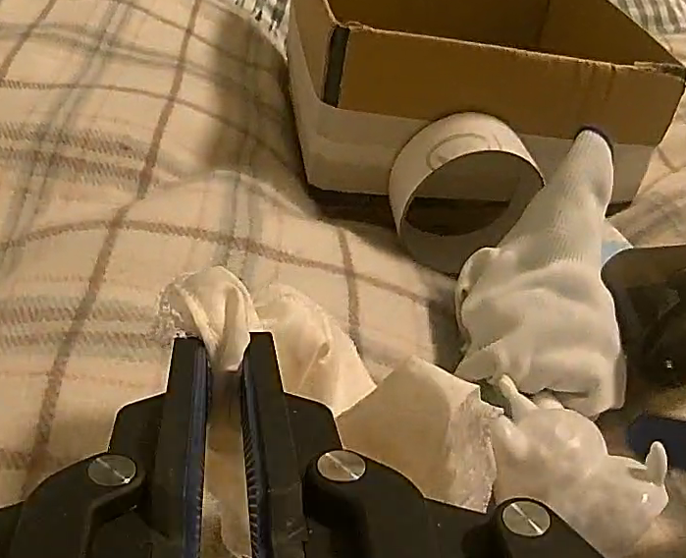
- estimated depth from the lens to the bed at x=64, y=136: 25 cm
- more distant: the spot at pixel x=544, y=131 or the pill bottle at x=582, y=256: Not in frame
